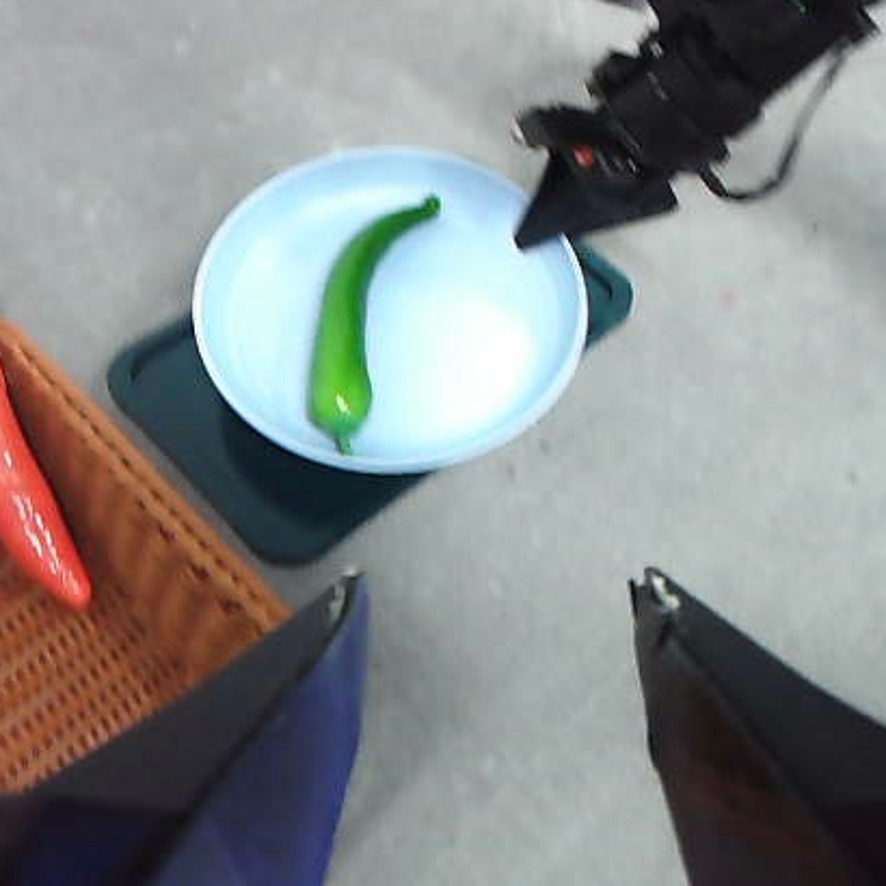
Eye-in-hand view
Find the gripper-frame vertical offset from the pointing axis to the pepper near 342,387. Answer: The up/down move of the end effector in its own frame that lines it up with the pepper near 342,387 is 92mm down.
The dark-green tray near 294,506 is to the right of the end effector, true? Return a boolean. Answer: False
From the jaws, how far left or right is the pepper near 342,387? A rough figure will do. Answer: Should be 82mm to the left.
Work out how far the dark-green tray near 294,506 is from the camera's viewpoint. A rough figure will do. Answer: About 484mm from the camera.
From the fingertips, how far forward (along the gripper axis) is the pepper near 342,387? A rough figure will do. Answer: Roughly 350mm ahead of the tips.
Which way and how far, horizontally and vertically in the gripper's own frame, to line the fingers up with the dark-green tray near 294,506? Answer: It's 104mm to the left and 144mm down in the gripper's frame.
